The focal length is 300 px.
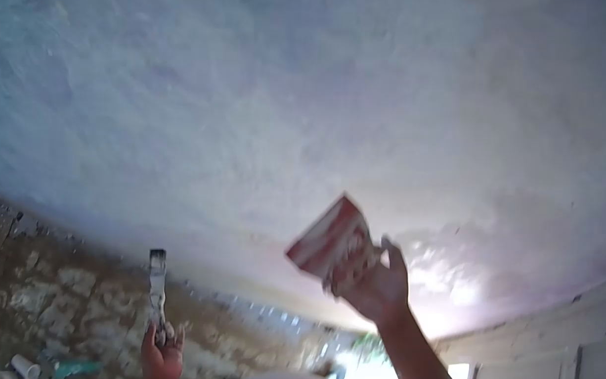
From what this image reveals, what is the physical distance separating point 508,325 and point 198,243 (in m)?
1.19

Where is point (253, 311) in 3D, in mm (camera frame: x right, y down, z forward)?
(-235, 604, 1409)

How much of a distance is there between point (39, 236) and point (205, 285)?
118.0 cm

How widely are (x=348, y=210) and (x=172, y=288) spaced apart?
122.6 cm

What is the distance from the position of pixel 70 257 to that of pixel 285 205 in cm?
151.2

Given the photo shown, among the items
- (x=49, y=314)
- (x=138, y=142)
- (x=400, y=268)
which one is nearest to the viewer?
(x=400, y=268)

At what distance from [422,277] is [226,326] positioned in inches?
39.90

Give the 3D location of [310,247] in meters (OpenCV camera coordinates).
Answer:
(0.011, 0.081, 0.424)

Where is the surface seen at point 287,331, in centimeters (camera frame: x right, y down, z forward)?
(-6.1, 69.9, 139.3)

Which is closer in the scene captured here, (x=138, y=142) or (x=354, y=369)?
(x=138, y=142)

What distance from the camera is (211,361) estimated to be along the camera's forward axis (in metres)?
1.22

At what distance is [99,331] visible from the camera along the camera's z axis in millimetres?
1162

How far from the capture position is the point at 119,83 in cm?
41.8

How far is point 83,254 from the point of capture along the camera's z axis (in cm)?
137.2

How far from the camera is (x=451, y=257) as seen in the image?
0.63 metres

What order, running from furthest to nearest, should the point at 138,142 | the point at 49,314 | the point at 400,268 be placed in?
the point at 49,314
the point at 138,142
the point at 400,268

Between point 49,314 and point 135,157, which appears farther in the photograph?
point 49,314

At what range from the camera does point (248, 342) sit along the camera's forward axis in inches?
52.31

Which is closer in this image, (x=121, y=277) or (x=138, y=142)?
(x=138, y=142)

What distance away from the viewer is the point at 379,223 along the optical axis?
0.60 metres

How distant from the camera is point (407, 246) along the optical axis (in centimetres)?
63.8

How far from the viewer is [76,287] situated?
1.25m

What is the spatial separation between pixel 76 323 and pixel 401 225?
161.0 cm
